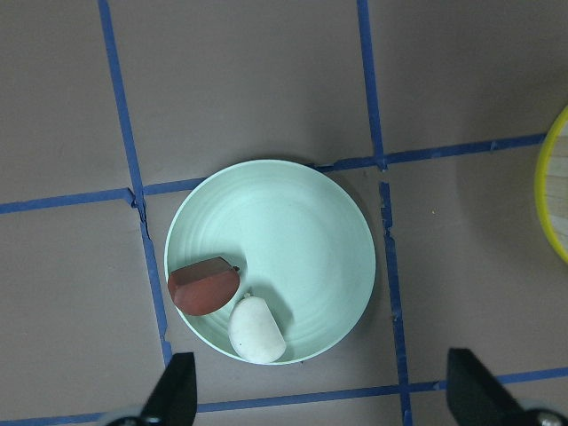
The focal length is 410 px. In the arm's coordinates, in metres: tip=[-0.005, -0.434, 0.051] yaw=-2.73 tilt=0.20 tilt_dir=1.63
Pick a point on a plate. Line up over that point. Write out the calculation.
Plate: pixel (277, 217)
Spot straight below the gripper: (318, 198)
Offset right in the picture: about -0.040 m
Offset up in the picture: about -0.023 m
Picture right, in the arm's axes = (cos(yaw), sin(yaw)) = (cos(-2.73), sin(-2.73)) = (-0.916, -0.400)
Picture up, in the arm's axes = (-sin(yaw), cos(yaw)) = (0.400, -0.916)
Move = offset right * picture right + offset up * picture up = -0.040 * (-0.916, -0.400) + (-0.023) * (0.400, -0.916) = (0.027, 0.037) m
New position = tip + move = (-0.005, -0.434) + (0.027, 0.037) = (0.022, -0.397) m
Distance to move = sqrt(0.027^2 + 0.037^2) = 0.046 m
Lined up before the move (within 0.02 m)? 0.046 >= 0.02, so no
